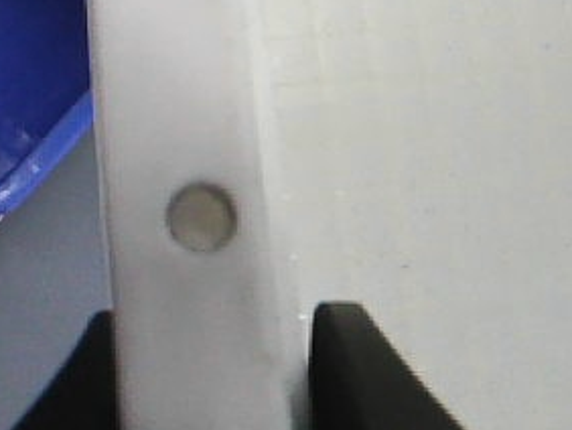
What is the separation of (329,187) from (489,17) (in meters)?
0.082

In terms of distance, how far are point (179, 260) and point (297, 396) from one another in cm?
1.6

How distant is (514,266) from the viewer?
0.315 m

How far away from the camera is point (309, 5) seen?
315 mm

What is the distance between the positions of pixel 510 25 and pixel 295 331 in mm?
258

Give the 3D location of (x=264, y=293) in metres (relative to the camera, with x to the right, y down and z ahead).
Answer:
(-0.002, 0.007, 0.092)

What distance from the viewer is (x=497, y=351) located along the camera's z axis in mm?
308

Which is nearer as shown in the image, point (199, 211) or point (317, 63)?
point (199, 211)

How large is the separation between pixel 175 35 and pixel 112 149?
13 mm

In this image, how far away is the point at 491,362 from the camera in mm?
307

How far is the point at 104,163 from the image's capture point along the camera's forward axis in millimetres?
94

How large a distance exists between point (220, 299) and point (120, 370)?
1.1 cm

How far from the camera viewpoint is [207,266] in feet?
0.303

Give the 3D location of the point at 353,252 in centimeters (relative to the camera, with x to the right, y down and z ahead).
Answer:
(2.0, 1.1, 30.1)

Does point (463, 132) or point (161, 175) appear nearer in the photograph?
point (161, 175)

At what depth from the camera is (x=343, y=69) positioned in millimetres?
311

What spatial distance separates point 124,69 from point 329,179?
0.207 metres

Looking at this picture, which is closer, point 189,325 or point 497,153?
point 189,325

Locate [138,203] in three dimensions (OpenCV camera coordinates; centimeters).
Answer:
(-1.4, -0.1, 9.3)

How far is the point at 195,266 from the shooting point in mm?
92

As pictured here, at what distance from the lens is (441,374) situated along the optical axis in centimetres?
29.7
